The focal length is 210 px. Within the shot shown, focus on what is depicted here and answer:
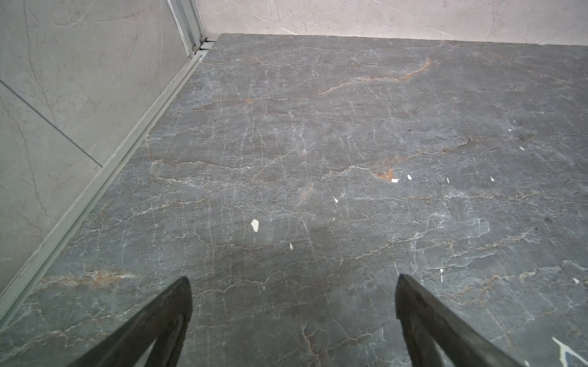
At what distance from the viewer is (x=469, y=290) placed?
5.51 inches

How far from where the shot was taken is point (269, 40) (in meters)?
0.373

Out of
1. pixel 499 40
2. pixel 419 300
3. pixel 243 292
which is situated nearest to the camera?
pixel 419 300

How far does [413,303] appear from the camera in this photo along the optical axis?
3.20 inches

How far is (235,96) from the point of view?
27.8 cm

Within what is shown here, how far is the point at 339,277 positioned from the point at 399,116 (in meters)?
0.187

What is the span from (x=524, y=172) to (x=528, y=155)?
2.6 cm

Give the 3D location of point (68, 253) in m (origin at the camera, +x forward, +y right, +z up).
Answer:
(0.165, -0.181, -0.057)

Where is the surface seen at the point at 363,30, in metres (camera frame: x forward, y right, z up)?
(0.360, 0.124, 0.241)

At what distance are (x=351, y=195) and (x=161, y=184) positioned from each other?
182mm

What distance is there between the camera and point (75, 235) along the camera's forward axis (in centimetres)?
17.4

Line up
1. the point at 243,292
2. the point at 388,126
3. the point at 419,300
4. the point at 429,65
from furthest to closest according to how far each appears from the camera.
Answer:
the point at 429,65 > the point at 388,126 > the point at 243,292 > the point at 419,300

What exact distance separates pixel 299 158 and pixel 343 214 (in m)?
0.070

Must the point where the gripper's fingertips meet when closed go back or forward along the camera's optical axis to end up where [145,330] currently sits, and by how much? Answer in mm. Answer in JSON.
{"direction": "back", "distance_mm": 26}

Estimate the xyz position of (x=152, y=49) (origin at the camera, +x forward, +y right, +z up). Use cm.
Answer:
(31.5, -21.6, 18.5)

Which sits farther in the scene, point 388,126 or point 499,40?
point 499,40

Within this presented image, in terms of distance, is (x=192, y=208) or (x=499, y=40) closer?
(x=192, y=208)

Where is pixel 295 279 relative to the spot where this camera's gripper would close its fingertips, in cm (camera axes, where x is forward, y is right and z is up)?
(5.5, 0.2, -1.8)

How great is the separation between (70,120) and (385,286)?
34.3 centimetres

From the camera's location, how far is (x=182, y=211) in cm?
18.2

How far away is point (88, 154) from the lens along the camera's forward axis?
239 mm

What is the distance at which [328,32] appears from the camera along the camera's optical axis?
37.2cm

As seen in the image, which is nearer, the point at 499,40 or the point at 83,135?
the point at 83,135

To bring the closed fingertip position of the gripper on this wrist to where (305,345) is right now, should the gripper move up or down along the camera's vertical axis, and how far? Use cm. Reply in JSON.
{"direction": "down", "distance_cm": 4.7}

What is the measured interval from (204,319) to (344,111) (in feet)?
0.765

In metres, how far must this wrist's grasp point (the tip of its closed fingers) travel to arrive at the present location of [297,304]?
0.055

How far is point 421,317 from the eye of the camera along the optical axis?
77 millimetres
